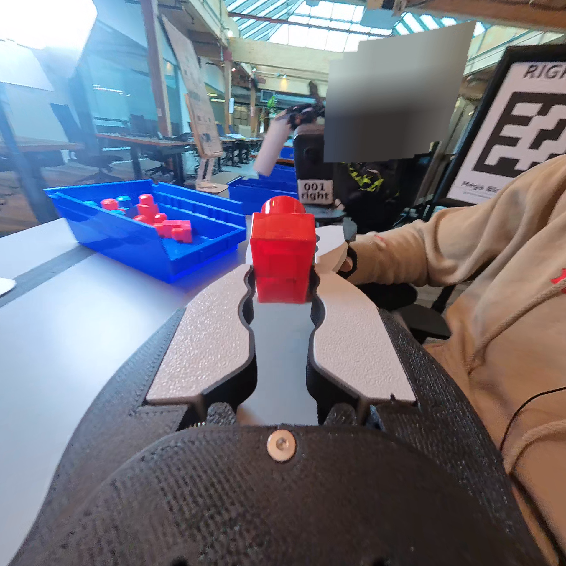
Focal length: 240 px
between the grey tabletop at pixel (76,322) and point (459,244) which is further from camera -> point (459,244)
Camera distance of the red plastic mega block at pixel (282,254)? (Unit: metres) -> 0.118 metres
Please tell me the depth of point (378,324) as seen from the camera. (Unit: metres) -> 0.087 metres
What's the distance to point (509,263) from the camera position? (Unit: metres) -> 0.287 metres
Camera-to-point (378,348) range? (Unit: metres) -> 0.077 metres
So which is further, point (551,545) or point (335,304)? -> point (551,545)
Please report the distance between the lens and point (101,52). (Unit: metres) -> 4.375 metres
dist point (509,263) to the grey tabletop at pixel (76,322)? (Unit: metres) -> 0.542 metres
